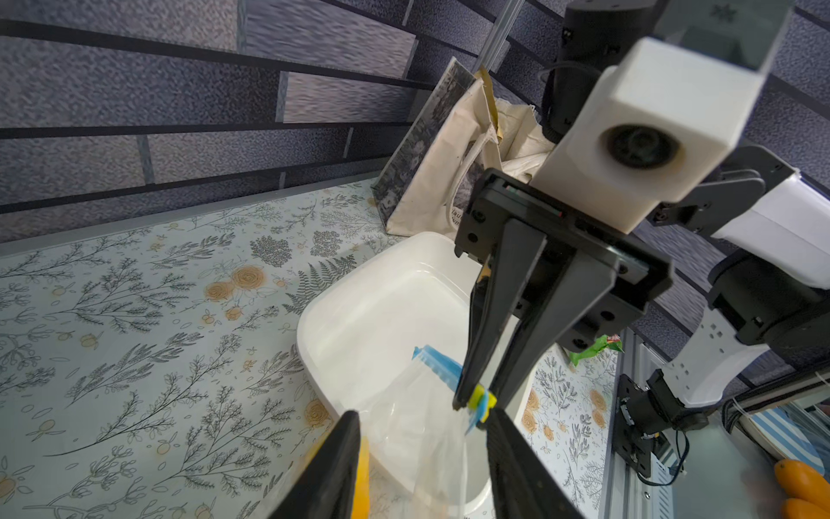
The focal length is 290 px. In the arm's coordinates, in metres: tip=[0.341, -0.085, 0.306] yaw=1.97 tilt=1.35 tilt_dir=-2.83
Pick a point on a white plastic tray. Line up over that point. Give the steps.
White plastic tray: at (396, 305)
Going straight down, the gripper lands: below the picture
Offset right in the picture ≈ 0.072 m
Offset up in the picture ≈ 0.293 m
Picture right, in the arm's axes = (cos(yaw), sin(yaw)) = (cos(1.97), sin(1.97)) = (-0.389, 0.921)
Picture up, in the arm's axes = (-sin(yaw), cos(yaw)) = (-0.921, -0.389)
Move = offset right * picture right + offset up * picture up = 0.072 * (-0.389, 0.921) + 0.293 * (-0.921, -0.389) = (-0.298, -0.048) m
New position = tip + move = (0.341, -0.085) + (-0.298, -0.048) = (0.043, -0.133) m
Distance to move = sqrt((-0.298)^2 + (-0.048)^2) = 0.302 m
Lined up already (within 0.02 m)? 0.302 >= 0.02, so no
